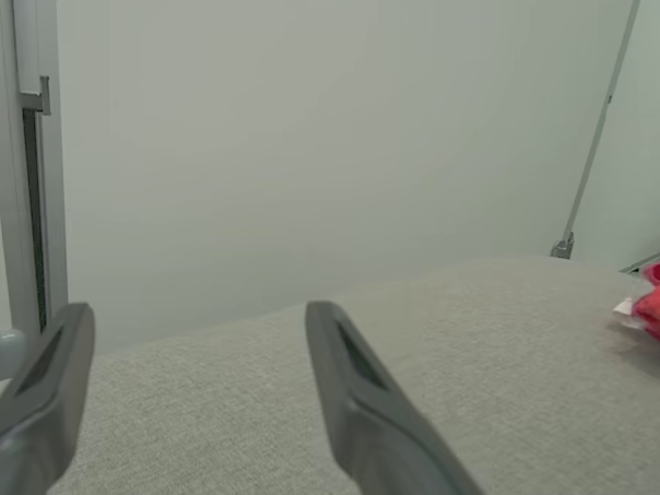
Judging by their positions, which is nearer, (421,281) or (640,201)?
(421,281)

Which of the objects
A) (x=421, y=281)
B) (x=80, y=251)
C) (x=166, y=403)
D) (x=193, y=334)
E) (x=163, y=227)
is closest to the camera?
(x=166, y=403)

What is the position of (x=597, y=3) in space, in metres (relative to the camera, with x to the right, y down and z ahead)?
(0.432, -0.401, 1.007)

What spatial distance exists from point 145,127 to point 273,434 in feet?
1.354

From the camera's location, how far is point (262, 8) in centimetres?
59.8

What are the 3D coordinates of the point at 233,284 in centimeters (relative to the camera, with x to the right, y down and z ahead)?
(-12.7, 4.9, 69.8)

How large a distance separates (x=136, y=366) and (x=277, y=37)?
1.484ft

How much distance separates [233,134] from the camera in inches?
24.60

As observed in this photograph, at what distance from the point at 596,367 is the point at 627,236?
1181 millimetres

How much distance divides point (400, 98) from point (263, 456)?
25.35 inches

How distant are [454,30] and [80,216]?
573 mm

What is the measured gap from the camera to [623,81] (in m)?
1.136

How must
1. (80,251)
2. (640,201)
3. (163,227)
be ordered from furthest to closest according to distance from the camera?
(640,201) > (163,227) > (80,251)

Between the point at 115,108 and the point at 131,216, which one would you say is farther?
the point at 131,216

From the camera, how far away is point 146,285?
0.611 metres

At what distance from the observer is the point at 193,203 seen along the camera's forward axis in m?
0.619

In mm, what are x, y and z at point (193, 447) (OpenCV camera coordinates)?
(-58, 87, 222)

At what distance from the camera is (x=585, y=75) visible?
41.83 inches

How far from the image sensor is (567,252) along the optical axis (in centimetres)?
123.9

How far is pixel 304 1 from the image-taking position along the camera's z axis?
2.070 ft

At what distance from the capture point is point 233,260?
26.97 inches

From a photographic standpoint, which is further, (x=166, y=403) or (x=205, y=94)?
(x=205, y=94)

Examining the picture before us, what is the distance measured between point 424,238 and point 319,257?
22.0 cm
